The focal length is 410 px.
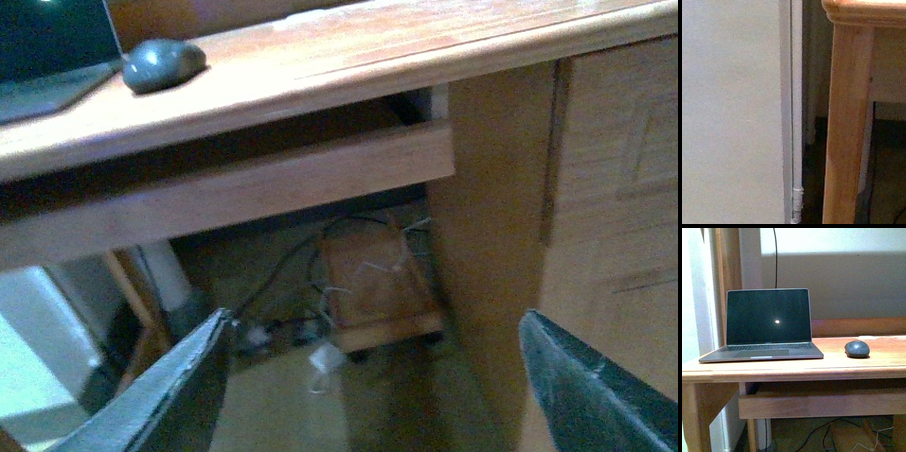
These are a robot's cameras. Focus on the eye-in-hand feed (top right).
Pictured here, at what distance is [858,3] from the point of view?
35.2cm

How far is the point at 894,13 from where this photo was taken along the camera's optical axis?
0.347 metres

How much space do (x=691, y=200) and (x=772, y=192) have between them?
0.574 ft

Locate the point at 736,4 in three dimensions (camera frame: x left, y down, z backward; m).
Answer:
(0.091, -0.169, -0.673)

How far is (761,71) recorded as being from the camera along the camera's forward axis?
2.371 feet

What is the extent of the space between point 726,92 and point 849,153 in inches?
14.52

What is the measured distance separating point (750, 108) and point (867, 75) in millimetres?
391

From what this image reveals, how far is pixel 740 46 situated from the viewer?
70.4 cm

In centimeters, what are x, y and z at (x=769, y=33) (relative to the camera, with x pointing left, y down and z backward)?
(4.1, -12.9, -69.1)

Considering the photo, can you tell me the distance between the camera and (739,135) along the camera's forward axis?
781 mm

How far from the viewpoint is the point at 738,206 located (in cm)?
85.8

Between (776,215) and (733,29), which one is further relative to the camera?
(776,215)

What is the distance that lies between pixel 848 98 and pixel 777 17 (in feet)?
1.038

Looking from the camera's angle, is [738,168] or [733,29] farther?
[738,168]

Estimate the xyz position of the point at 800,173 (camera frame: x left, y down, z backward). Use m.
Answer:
(-0.015, 0.141, -0.919)

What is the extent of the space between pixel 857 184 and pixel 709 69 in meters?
0.378

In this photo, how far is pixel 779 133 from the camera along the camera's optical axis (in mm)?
776

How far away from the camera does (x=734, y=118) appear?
0.767 m

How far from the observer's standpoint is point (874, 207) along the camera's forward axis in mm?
1236

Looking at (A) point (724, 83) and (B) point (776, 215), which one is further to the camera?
(B) point (776, 215)

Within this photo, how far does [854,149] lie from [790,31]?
0.358 m
